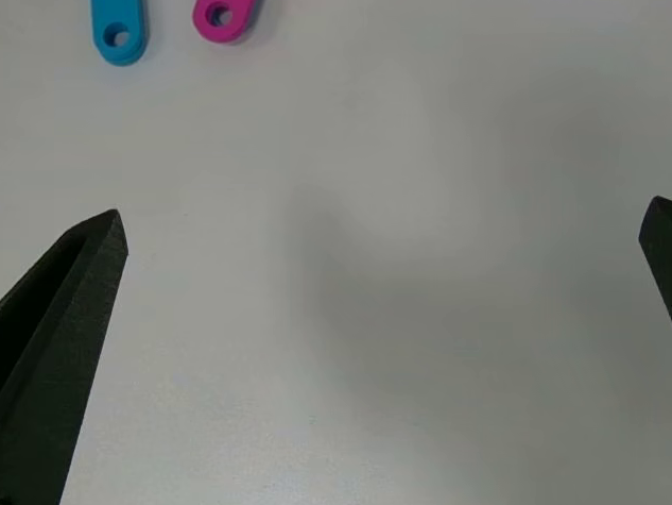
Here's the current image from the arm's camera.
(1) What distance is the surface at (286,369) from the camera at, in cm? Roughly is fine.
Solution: ~23 cm.
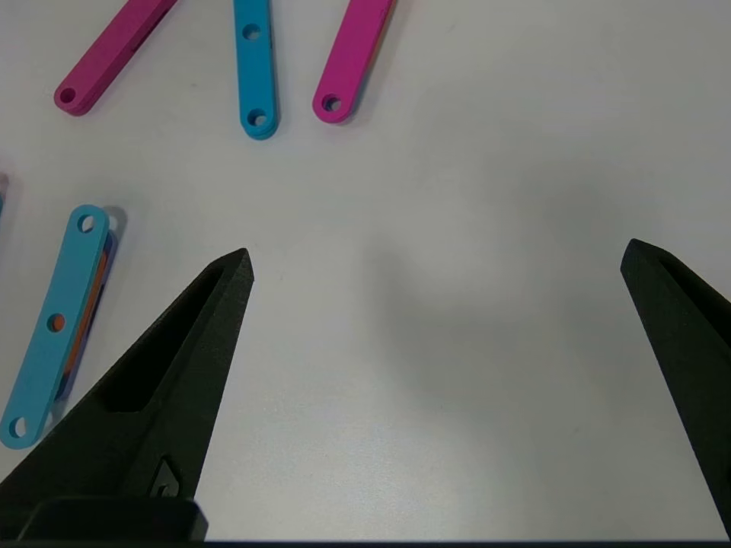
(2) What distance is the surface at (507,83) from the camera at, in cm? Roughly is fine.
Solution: ~24 cm.
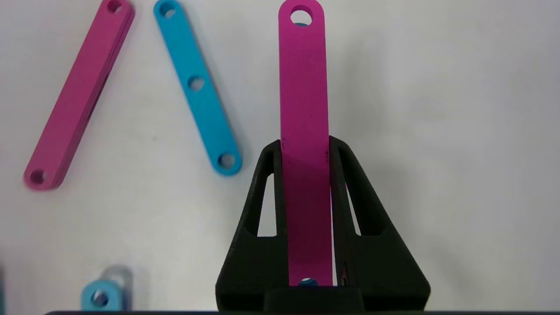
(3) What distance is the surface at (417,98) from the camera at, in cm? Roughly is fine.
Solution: ~17 cm.
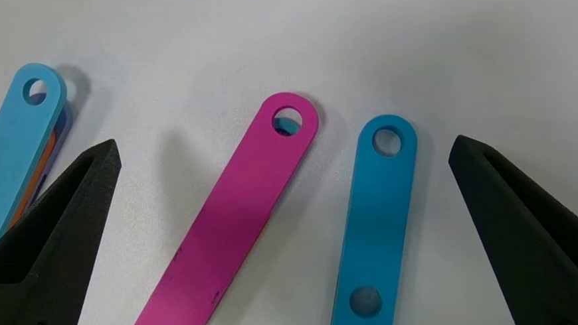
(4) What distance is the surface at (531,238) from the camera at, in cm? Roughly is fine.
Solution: ~9 cm.
